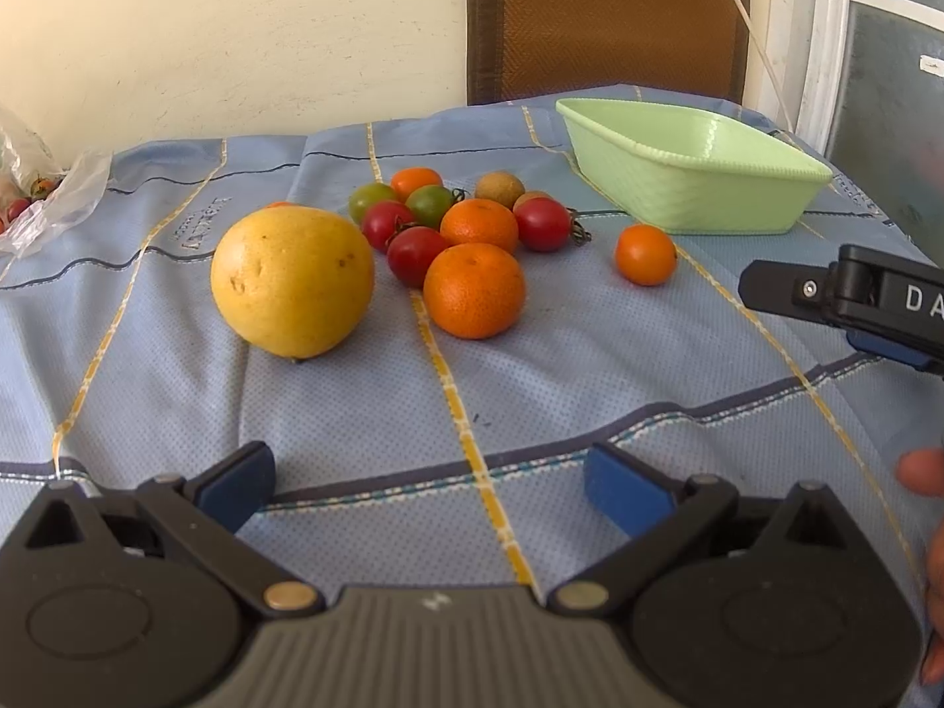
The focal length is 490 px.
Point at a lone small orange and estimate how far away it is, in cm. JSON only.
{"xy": [645, 254], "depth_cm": 21.5}
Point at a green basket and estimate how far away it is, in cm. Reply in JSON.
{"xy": [688, 188], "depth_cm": 24.0}
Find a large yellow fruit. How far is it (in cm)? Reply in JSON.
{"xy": [292, 281], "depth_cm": 15.6}
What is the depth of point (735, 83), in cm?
50.1
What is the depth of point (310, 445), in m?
0.16
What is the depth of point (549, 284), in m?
0.23
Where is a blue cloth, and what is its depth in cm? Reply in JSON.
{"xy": [556, 382], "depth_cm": 17.5}
